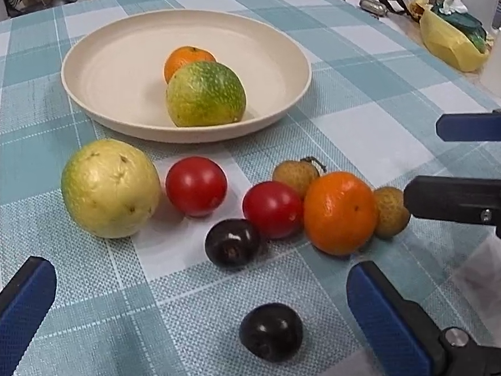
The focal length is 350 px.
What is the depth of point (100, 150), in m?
0.154
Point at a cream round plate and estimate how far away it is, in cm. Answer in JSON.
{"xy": [113, 71], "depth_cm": 28.4}
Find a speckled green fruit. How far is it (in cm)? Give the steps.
Pixel: (204, 94)
Opposite edges: (166, 95), (244, 92)
Size in the image = sqrt((244 - 166)**2 + (95 - 92)**2) = 78 px
True size ~ 4.7 cm
Depth = focal length * true size / size in the image = 350 * 4.7 / 78 = 21.1 cm
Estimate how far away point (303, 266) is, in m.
0.166
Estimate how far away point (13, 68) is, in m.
0.303
